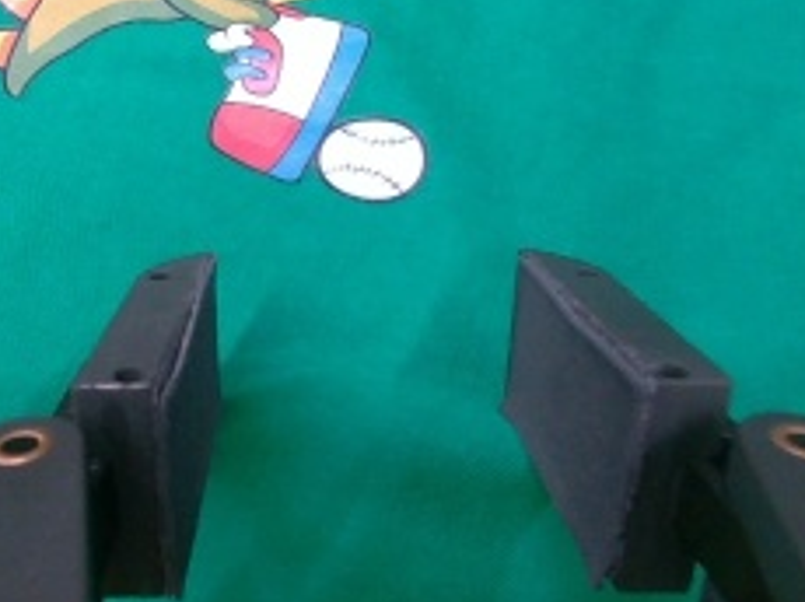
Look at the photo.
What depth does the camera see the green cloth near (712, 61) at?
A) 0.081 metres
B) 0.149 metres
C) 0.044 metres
B)
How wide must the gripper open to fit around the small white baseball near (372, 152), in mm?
18 millimetres
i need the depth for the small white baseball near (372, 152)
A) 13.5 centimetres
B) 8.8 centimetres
A)
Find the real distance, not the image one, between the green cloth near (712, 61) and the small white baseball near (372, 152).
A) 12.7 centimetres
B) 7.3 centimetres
B)
